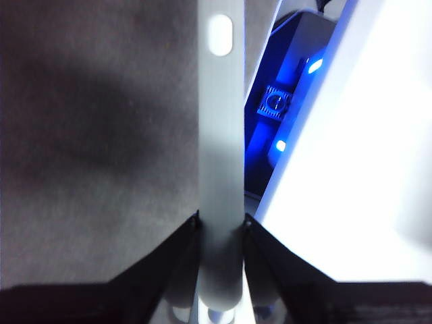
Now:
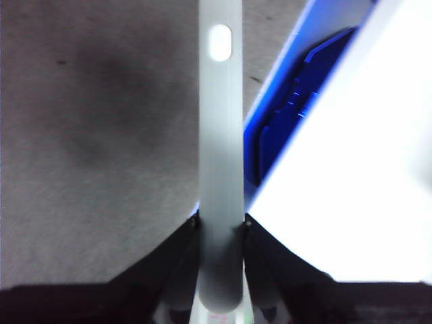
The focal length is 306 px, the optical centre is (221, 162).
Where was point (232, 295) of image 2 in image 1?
moved
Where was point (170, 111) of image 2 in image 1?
[113, 216]
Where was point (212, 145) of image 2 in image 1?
moved
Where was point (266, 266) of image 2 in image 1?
on the gripper
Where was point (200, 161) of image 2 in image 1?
moved
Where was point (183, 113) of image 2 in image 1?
[129, 216]
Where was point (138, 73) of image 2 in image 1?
[64, 181]
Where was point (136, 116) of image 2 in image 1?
[73, 230]
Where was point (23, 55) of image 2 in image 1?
out of view
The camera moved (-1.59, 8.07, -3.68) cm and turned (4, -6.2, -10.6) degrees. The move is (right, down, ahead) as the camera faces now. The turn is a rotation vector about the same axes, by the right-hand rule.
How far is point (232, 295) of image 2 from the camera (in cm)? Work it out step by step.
In image 1: it moved, so can't triangulate
Estimated depth ≈ 11.4 cm
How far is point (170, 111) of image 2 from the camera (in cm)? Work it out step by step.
In image 1: (113, 216)
Lens distortion: small
With the camera's turn undone = (113, 216) rotated by (-4, 6.2, 10.6) degrees = (138, 219)
Parallax in y = 219 − 111 = 108 px
Pixels from centre = 219 − 162 = 57 px
Depth = (focal length × move down − pixels from centre × move ahead) / parallax = (306 × 8.07 − 57 × (-3.68)) / 108 = (2469.42 − (-209.76)) / 108 = 2679.18 / 108 = 24.8 cm
